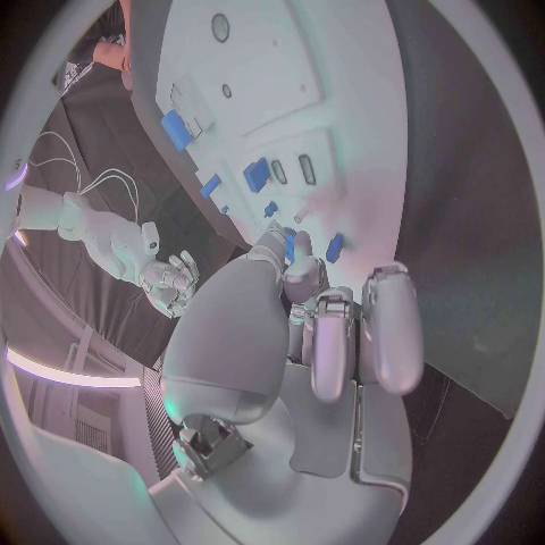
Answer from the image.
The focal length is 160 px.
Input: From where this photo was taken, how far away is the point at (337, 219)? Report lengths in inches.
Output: I'd say 5.8 in.
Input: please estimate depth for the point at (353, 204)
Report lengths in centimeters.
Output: Roughly 12.2 cm from the viewpoint.
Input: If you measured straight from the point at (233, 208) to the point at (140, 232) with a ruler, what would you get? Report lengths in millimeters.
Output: About 219 mm apart.
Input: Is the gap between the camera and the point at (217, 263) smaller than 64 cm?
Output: Nope
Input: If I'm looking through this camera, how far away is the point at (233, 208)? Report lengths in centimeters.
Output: Estimated at 29.6 cm.
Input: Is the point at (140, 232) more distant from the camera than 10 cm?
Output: Yep
